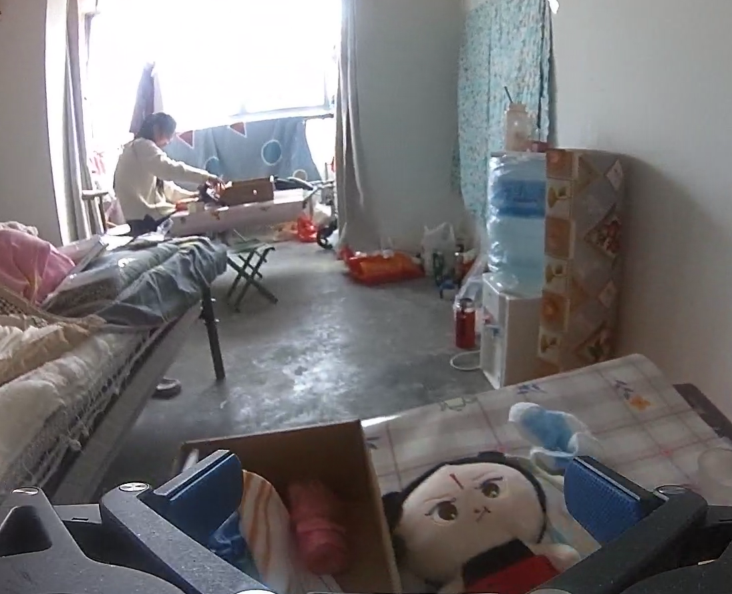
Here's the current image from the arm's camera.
| true distance pixel [237, 37] to pixel [630, 220] | 346 cm |
| 3D dist pixel [258, 323] to pixel [341, 287] | 55 cm |
| closer to viewer pixel [566, 306] vs pixel [237, 37] | Pixel [566, 306] |
| nearer of pixel [258, 323] and pixel [33, 199] | Pixel [258, 323] |
